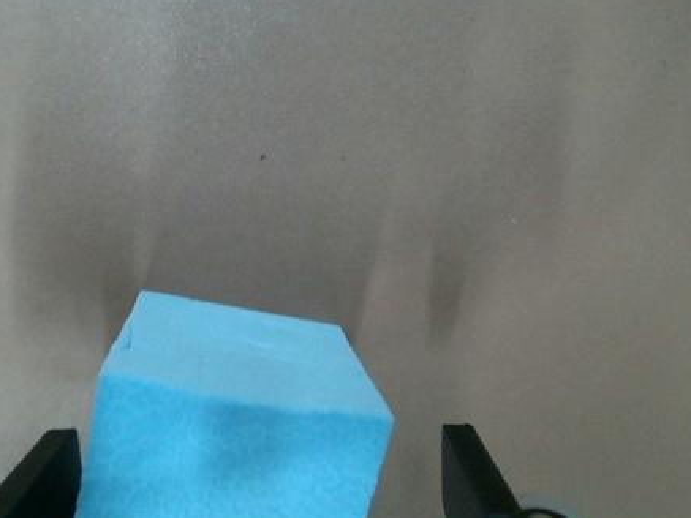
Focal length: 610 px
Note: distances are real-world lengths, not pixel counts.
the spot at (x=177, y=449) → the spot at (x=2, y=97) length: 103 millimetres
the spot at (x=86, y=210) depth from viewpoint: 160 millimetres
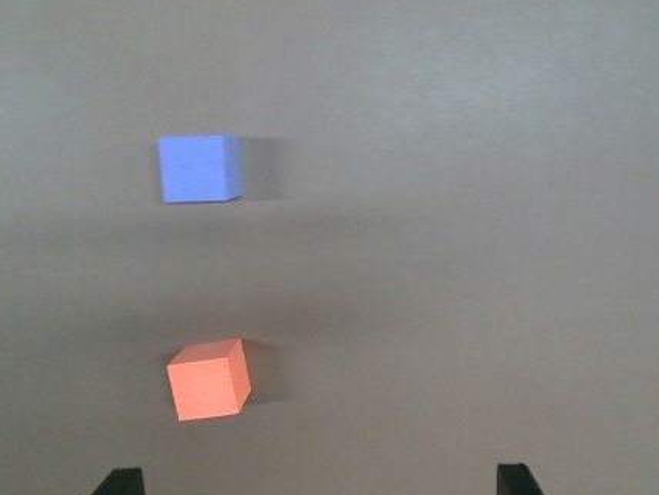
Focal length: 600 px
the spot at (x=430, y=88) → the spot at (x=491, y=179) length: 109 millimetres
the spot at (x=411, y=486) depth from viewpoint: 661 millimetres
